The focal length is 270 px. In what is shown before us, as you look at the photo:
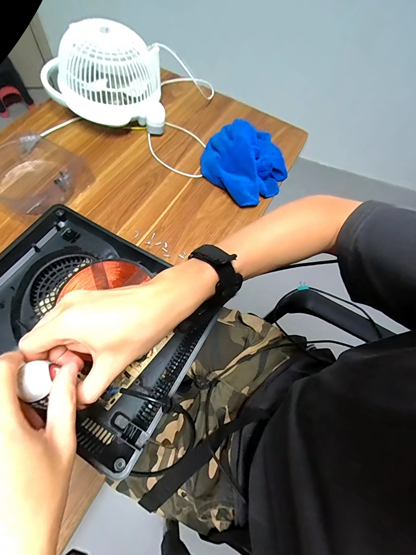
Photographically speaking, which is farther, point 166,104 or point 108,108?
point 166,104

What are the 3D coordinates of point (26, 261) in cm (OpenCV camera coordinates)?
(-29.9, -2.7, 44.7)

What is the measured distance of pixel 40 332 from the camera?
0.711 ft

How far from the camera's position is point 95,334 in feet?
0.728

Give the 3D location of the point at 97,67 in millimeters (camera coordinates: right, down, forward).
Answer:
(-229, -434, 559)

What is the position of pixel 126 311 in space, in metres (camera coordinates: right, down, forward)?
(-0.071, 0.030, 0.237)

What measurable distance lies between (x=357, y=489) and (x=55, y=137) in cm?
78.5

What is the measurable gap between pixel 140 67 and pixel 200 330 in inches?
23.52

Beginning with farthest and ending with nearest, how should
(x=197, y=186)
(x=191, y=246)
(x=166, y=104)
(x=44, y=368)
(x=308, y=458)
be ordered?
1. (x=166, y=104)
2. (x=197, y=186)
3. (x=191, y=246)
4. (x=308, y=458)
5. (x=44, y=368)

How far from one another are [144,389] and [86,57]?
0.650m

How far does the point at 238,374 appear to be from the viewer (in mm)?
575

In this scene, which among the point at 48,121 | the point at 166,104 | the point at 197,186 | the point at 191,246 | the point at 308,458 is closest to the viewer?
the point at 308,458

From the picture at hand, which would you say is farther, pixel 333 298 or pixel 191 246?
pixel 333 298

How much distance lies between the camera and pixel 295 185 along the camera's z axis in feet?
1.974

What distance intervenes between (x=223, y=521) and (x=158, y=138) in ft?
2.675

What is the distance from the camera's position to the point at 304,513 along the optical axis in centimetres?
25.4

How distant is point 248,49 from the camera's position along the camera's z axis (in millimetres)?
584

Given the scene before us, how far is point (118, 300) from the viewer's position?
0.240 metres

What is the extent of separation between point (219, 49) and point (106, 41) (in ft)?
0.911

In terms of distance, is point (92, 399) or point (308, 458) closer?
point (92, 399)

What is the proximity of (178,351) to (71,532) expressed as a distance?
0.253 metres

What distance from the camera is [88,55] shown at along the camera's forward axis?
0.551 m

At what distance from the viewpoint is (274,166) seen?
23.71 inches
